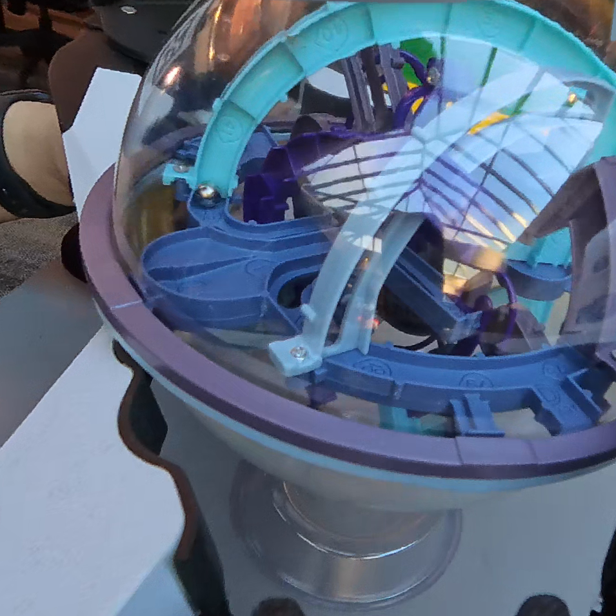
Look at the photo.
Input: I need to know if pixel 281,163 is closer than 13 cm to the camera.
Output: Yes
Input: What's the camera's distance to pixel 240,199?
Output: Approx. 10.8 cm
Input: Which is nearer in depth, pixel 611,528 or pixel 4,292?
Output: Pixel 611,528
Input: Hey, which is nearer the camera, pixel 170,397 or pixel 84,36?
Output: Pixel 84,36
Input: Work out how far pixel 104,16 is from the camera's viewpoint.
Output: Approx. 23.2 cm
